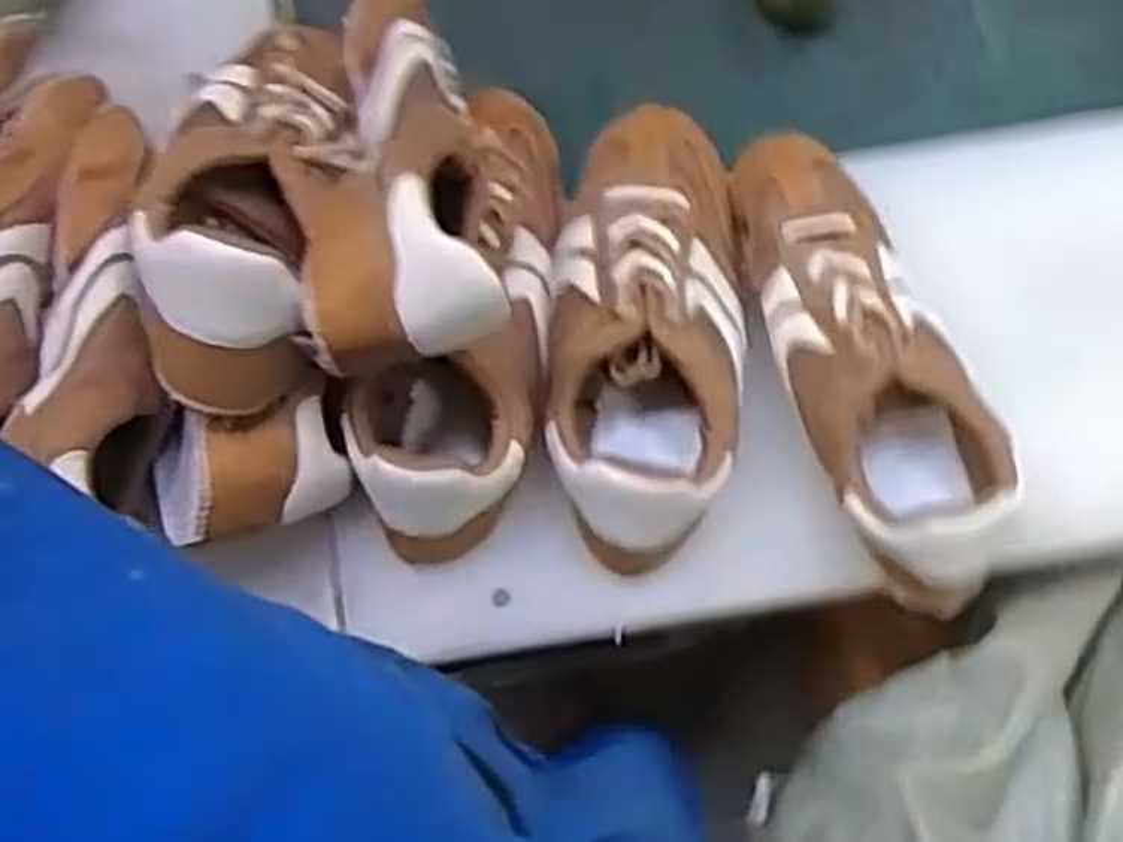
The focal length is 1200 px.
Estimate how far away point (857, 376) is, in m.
0.57
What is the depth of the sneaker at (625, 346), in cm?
61.5
